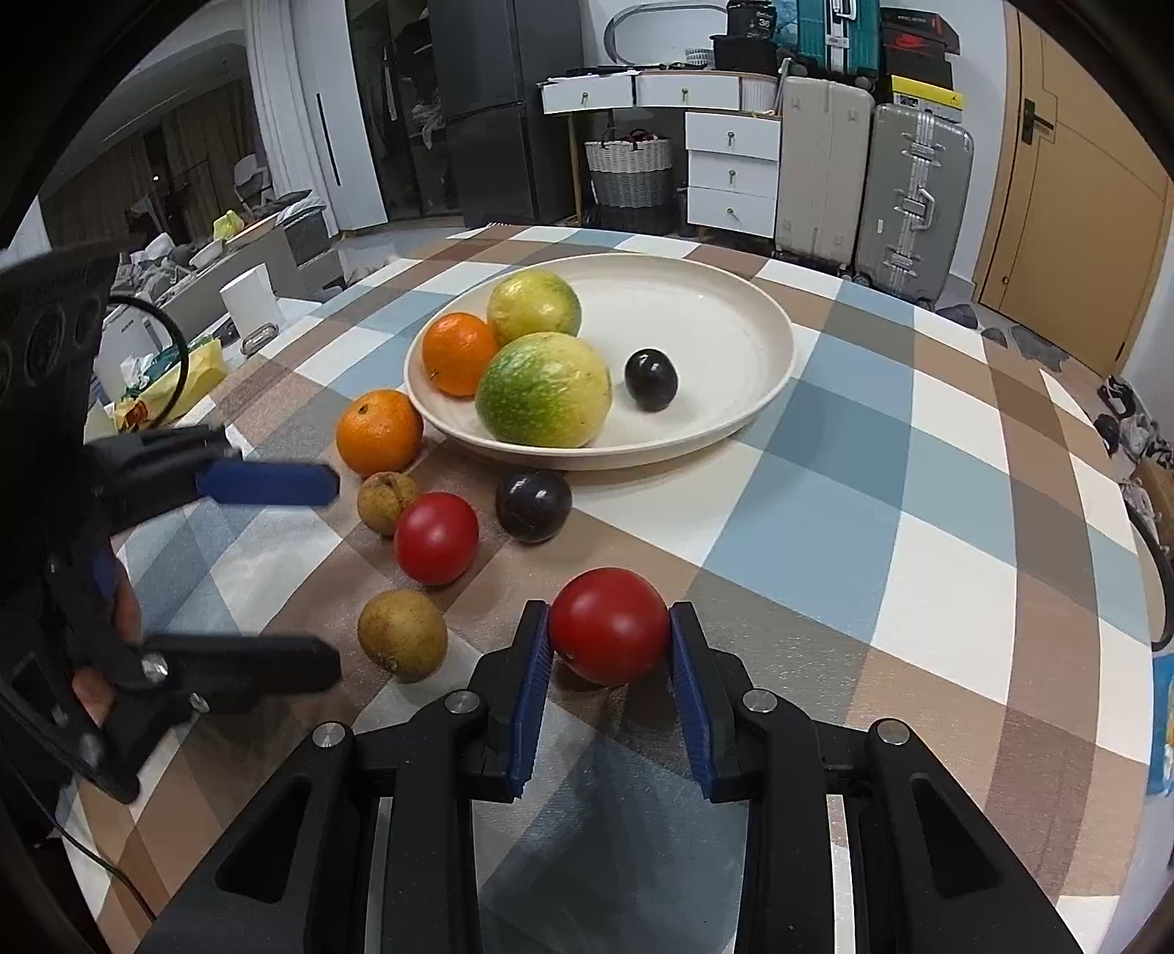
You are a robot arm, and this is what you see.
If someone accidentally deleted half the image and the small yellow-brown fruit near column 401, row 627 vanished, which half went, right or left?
Left

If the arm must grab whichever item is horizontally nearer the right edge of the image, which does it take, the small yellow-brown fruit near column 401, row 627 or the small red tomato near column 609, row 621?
The small red tomato

